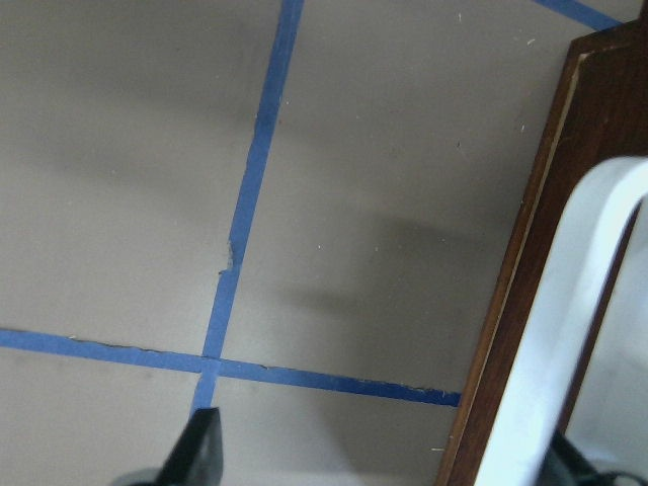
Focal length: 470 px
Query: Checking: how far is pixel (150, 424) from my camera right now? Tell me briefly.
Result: Estimated at 258 millimetres.
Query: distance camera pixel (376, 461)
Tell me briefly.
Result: I'd say 300 millimetres.
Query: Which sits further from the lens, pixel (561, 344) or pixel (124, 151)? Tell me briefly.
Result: It's pixel (124, 151).
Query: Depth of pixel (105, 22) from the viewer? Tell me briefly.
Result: About 215 millimetres.
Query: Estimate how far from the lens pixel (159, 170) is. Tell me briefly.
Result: 233 millimetres, roughly.
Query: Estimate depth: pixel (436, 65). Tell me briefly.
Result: I'd estimate 257 millimetres.
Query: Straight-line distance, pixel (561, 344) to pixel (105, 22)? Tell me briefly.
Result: Somewhere around 229 millimetres.
